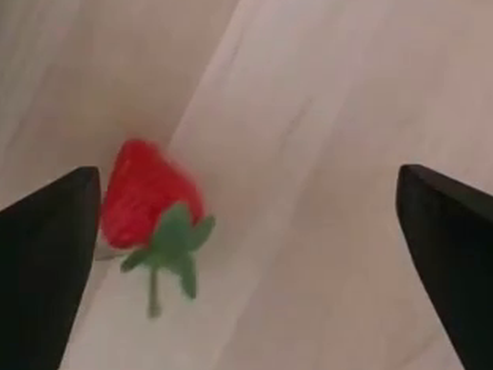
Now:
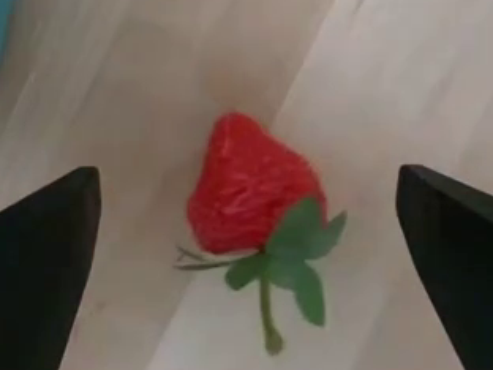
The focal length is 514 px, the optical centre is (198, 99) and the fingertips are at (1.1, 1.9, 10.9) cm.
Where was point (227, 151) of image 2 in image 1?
[126, 169]
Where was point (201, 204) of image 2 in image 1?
[107, 210]
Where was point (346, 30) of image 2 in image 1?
[226, 71]
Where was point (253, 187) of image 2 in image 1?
[142, 197]
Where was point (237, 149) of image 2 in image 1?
[133, 168]
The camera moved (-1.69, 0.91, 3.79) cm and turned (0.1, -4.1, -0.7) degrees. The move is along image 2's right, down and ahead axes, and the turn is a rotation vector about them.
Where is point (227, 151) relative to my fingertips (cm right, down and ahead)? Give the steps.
In image 1: (126, 169)
Lens distortion: small
Corrected for the turn = (126, 169) rotated by (-0.1, 4.1, 0.7) degrees = (162, 169)
Shift in x = 162 - 227 = -65 px
Pixels from centre = 162 - 198 = -36 px
Depth = (focal length * move right - pixels from centre * move ahead) / shift = (514 * (-1.69) - (-36) * 3.79) / (-65) = (-868.66 - (-136.44)) / (-65) = -732.22 / (-65) = 11.3 cm
Right of the camera = (x - centre x) * depth / focal length = (227 - 198) * 11.3 / 514 = 0.6 cm
Down from the camera = (y - centre y) * depth / focal length = (151 - 99) * 11.3 / 514 = 1.1 cm
From the fingertips = (right, down, depth) - fingertips = (0.6, 1.1, 11.3) - (1.1, 1.9, 10.9) = (-0.5, -0.8, 0.4) cm
Between the fingers? maybe
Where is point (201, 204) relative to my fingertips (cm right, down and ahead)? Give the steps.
In image 1: (107, 210)
Lens distortion: small
Corrected for the turn = (107, 210) rotated by (-0.1, 4.1, 0.7) degrees = (143, 209)
Shift in x = 143 - 201 = -58 px
Pixels from centre = 143 - 198 = -55 px
Depth = (focal length * move right - pixels from centre * move ahead) / shift = (514 * (-1.69) - (-55) * 3.79) / (-58) = (-868.66 - (-208.45)) / (-58) = -660.21 / (-58) = 11.4 cm
Right of the camera = (x - centre x) * depth / focal length = (201 - 198) * 11.4 / 514 = 0.1 cm
Down from the camera = (y - centre y) * depth / focal length = (204 - 99) * 11.4 / 514 = 2.3 cm
From the fingertips = (right, down, depth) - fingertips = (0.1, 2.3, 11.4) - (1.1, 1.9, 10.9) = (-1.0, 0.4, 0.5) cm
Between the fingers? yes
